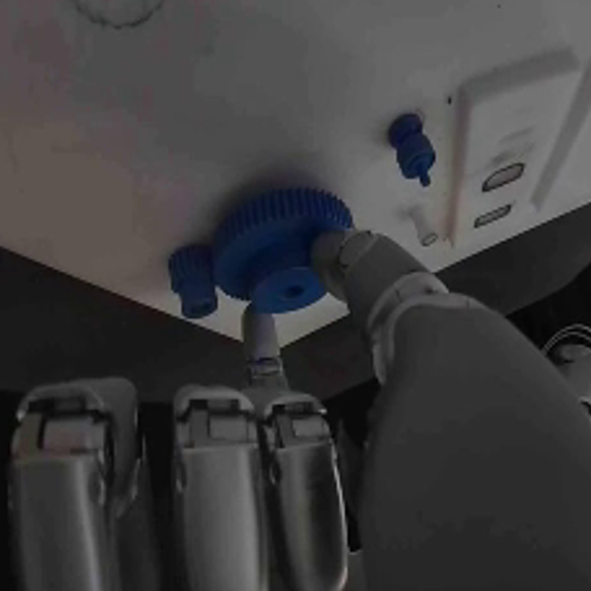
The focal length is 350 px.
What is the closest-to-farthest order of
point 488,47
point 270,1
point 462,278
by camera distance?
point 270,1, point 488,47, point 462,278

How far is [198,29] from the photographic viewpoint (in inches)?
2.98

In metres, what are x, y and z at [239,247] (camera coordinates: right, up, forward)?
(-0.021, 0.015, 0.132)

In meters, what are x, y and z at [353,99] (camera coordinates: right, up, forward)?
(0.018, 0.052, 0.107)

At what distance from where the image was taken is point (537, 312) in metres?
1.285

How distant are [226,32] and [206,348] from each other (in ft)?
0.655

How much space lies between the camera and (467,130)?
12.1cm

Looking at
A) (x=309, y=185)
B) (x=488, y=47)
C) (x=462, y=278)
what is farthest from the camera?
(x=462, y=278)

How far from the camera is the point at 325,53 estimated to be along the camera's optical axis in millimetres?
91

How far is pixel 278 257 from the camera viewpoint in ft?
0.443

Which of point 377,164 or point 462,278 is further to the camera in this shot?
point 462,278

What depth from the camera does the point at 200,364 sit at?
10.92 inches

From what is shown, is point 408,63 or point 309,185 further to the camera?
point 309,185

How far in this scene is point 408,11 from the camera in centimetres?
8.3

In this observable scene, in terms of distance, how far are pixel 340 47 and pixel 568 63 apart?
9.2 cm

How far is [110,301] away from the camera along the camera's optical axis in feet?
0.527

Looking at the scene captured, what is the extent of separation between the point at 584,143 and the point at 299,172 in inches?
6.10

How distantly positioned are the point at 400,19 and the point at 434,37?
14 mm

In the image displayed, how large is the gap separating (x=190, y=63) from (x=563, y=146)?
0.175 metres

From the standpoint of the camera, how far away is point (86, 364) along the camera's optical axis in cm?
20.6

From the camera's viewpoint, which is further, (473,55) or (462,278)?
(462,278)

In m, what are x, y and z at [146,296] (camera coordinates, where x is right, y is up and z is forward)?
(-0.073, 0.001, 0.165)
